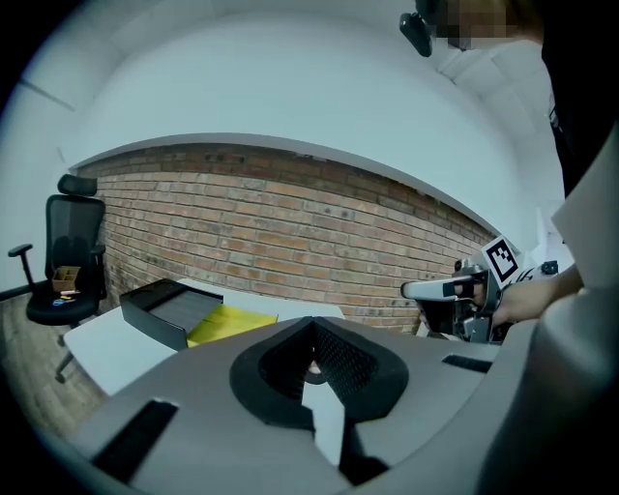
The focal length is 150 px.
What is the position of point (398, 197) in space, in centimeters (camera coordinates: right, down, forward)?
(47.3, -26.3, 68.5)

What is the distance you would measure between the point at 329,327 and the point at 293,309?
54.6 cm

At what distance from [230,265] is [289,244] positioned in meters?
0.296

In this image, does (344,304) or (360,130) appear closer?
(360,130)

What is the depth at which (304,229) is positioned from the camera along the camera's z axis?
2.138ft

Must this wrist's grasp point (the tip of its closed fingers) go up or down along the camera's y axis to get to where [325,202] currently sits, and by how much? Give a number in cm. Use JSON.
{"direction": "up", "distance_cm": 25.8}

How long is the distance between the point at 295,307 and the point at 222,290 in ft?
1.145

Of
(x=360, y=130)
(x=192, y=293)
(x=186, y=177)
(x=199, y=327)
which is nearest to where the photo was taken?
(x=199, y=327)

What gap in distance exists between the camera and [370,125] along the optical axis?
499mm

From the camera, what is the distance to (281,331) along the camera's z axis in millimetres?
83

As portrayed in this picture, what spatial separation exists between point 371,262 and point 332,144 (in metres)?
0.563

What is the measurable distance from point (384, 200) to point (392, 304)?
567 millimetres

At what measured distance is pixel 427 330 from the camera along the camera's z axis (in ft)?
2.281

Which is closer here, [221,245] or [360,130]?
[360,130]

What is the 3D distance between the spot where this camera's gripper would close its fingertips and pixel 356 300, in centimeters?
67.2

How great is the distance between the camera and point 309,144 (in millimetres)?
500

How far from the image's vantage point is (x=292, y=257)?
0.656 metres

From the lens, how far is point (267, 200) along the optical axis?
24.60 inches

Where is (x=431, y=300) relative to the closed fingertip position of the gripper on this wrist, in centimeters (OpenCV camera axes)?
(16.0, 2.0, 5.0)

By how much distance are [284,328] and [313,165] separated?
2.279ft

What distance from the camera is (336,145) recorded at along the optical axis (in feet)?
1.626

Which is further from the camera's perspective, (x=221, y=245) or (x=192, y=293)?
(x=221, y=245)

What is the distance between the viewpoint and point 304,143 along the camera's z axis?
19.56 inches

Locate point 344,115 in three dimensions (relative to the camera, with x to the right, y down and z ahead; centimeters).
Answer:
(14.7, -55.8, 48.5)

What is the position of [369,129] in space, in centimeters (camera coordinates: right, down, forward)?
(25.7, -50.8, 50.1)

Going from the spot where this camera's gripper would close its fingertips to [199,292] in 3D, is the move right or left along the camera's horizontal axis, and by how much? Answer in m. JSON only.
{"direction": "left", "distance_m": 0.378}

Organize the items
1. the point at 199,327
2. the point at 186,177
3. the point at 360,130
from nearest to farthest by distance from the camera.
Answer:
1. the point at 199,327
2. the point at 360,130
3. the point at 186,177
